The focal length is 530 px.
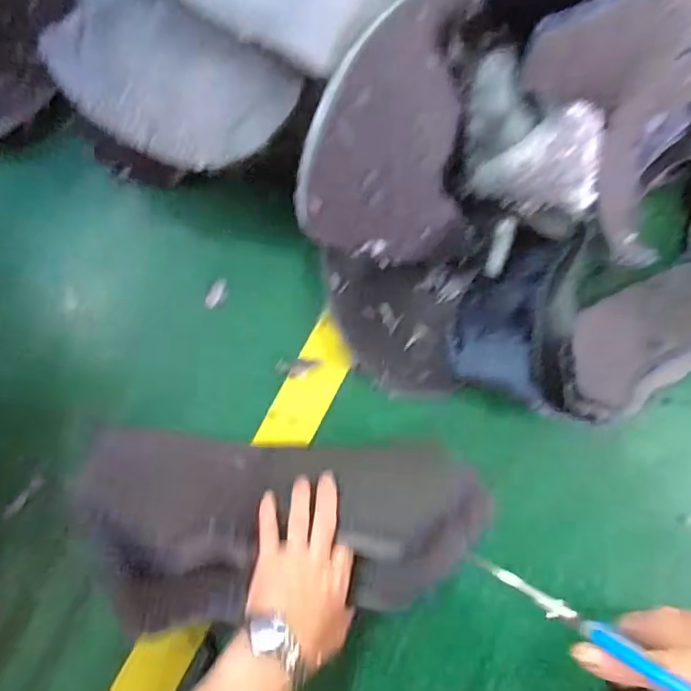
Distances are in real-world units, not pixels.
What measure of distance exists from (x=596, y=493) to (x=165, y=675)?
0.424 meters

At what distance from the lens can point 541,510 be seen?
1.669 feet

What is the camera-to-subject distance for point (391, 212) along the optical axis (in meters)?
0.464

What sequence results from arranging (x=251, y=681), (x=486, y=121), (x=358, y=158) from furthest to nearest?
(x=486, y=121), (x=358, y=158), (x=251, y=681)

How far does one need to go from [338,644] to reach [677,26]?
0.521m

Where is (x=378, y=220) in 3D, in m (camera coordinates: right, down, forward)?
(0.028, -0.108, 0.461)

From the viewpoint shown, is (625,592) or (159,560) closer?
(159,560)

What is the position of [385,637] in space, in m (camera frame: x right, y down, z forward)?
(0.035, 0.257, 0.471)

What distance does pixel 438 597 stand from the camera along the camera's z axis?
1.564 ft

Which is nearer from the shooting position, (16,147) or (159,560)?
(159,560)

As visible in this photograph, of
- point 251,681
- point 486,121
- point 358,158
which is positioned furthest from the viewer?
point 486,121

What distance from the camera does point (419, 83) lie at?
401 mm

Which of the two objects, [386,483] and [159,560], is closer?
[159,560]

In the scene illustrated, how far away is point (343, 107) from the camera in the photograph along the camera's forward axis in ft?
1.213

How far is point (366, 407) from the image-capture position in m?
0.504

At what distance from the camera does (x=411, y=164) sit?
0.444 metres

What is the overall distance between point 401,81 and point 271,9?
104 millimetres

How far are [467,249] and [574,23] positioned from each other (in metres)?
0.195

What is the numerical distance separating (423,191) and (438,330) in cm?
13.1

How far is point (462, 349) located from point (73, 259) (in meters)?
0.386

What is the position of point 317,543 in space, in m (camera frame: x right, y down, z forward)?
(-0.023, 0.161, 0.434)

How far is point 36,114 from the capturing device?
50.2 centimetres

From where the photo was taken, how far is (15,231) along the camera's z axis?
0.515 m
